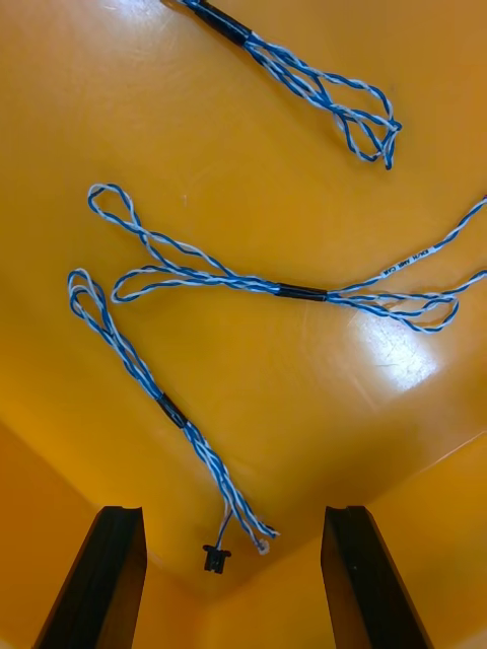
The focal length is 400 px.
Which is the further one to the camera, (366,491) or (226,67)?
(366,491)

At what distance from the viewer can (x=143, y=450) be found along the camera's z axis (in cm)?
18.2

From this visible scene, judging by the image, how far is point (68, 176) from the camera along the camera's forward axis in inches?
5.87

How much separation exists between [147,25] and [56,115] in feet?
0.15

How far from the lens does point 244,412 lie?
0.583 ft

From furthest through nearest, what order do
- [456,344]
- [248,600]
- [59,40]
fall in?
[248,600] > [456,344] > [59,40]

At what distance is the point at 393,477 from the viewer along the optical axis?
0.19 m

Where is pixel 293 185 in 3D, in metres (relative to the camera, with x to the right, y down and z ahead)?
(0.023, -0.053, 0.153)

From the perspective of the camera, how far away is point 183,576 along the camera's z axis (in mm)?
203

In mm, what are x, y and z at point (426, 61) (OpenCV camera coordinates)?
(69, -95, 143)

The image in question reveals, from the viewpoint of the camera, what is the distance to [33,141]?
14.5cm

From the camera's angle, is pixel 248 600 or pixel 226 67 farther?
pixel 248 600

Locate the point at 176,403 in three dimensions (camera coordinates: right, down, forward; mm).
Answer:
(-26, 34, 175)

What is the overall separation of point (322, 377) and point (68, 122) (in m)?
0.14

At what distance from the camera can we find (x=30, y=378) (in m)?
0.17

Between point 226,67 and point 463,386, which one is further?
point 463,386

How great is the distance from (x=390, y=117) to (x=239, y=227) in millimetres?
68

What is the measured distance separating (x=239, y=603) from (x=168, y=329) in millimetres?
143

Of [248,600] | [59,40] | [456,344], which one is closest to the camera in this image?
[59,40]

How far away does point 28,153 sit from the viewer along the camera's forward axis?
0.15 meters

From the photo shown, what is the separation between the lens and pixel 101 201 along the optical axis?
0.15 m

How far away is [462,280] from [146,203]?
0.13 m

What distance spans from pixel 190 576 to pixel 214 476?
0.06m
